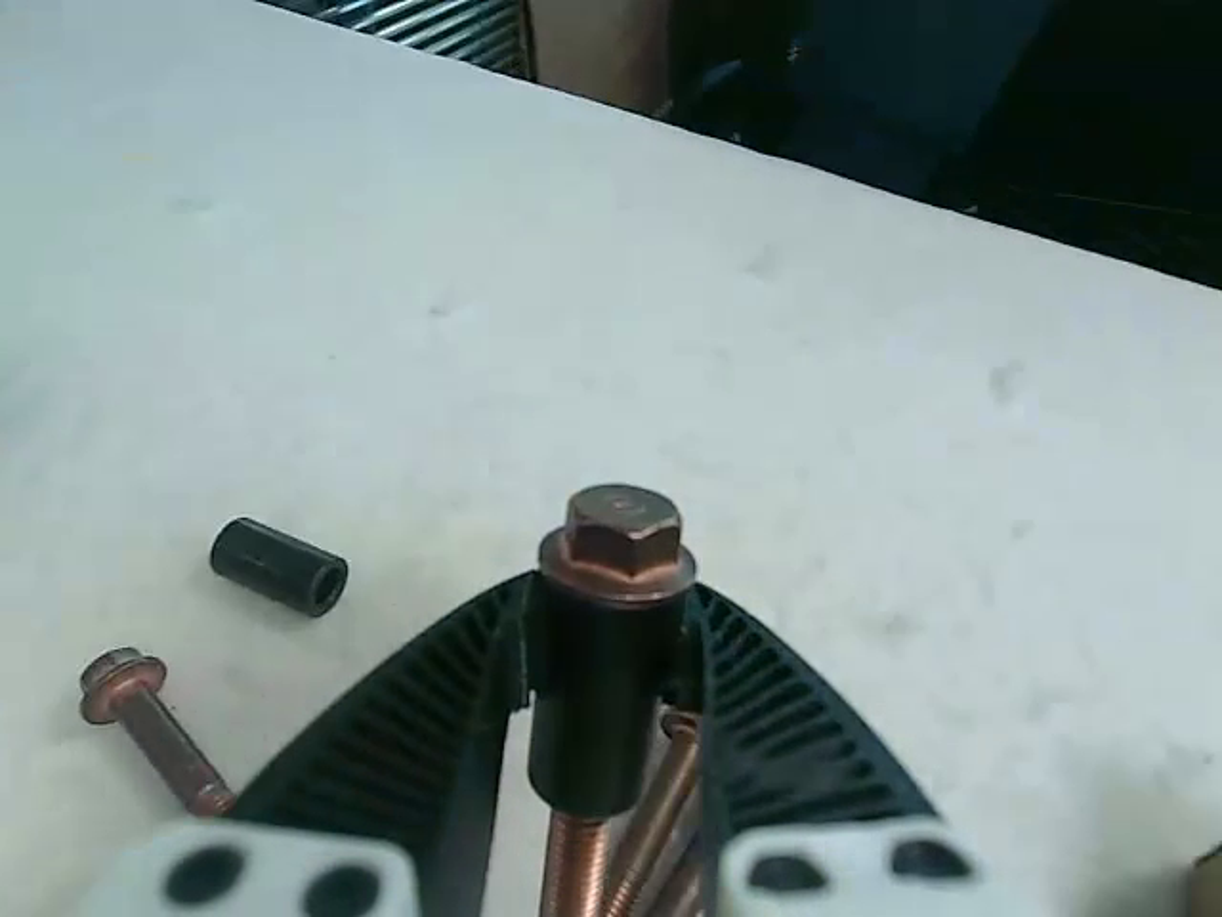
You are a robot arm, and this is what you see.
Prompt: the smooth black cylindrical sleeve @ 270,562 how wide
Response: Around 0.7 in.

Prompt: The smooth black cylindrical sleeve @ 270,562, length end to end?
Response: Around 1.5 in.

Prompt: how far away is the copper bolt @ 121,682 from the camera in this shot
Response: Around 8.7 in.

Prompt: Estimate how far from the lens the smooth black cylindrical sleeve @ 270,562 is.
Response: Around 9.4 in.

